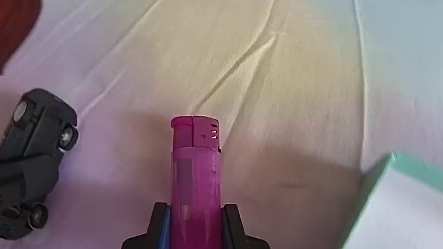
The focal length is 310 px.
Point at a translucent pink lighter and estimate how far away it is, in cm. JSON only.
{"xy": [194, 195], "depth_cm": 11.5}
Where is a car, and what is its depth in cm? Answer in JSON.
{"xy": [41, 124], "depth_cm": 13.2}
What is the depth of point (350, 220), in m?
0.110
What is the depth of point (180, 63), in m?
0.163
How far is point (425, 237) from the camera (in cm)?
10.6
